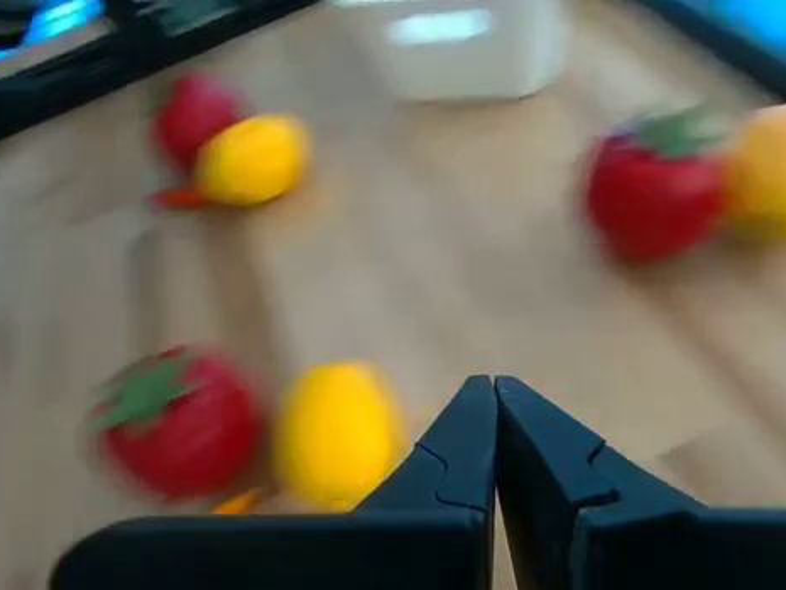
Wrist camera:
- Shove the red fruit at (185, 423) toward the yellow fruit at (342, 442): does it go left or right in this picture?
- right
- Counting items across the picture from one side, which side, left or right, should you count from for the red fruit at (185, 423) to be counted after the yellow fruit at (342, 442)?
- right
